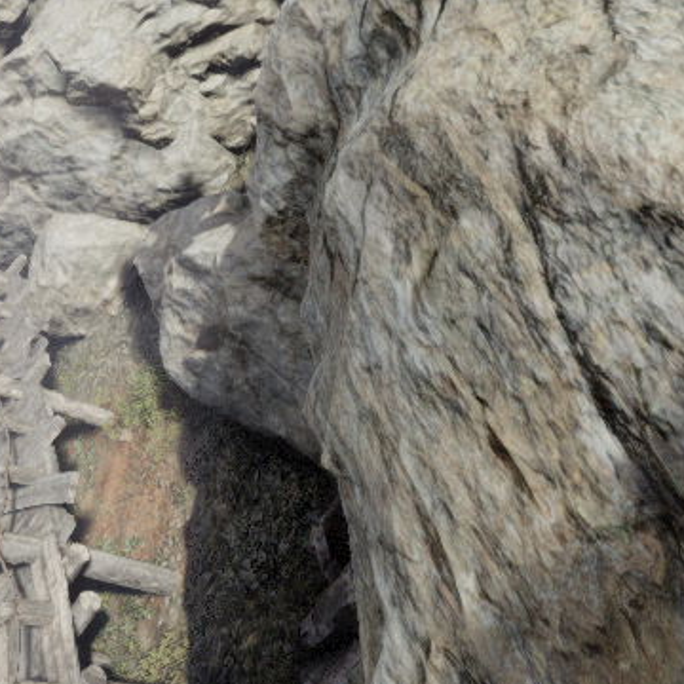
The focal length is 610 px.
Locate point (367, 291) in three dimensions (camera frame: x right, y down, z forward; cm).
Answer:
(10, -23, 256)

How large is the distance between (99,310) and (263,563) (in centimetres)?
911

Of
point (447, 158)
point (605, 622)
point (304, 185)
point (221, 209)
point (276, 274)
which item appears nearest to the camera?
point (605, 622)

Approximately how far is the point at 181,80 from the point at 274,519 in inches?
410

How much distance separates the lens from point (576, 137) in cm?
172

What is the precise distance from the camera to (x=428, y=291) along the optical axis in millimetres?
2218

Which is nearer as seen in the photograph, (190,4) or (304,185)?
(304,185)

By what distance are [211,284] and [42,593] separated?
5053mm

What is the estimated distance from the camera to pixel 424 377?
7.31ft

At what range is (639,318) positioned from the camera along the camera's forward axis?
5.23ft

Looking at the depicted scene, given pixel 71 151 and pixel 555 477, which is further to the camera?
pixel 71 151

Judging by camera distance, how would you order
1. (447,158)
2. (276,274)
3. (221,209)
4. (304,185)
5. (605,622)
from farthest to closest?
(221,209) → (276,274) → (304,185) → (447,158) → (605,622)

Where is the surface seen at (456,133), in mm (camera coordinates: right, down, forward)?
(410, -750, 2106)

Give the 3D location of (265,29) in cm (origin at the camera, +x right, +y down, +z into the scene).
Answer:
(-192, -783, 1406)

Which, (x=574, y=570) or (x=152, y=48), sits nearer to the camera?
(x=574, y=570)

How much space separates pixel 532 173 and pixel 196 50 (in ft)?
47.3

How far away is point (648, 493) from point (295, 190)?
125 inches

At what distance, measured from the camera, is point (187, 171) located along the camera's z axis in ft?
48.0

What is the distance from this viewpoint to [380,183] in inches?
97.3

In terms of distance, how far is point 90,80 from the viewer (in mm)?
13434

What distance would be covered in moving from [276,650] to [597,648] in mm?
8692

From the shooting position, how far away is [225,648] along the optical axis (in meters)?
10.2

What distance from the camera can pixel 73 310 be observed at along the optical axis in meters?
16.2
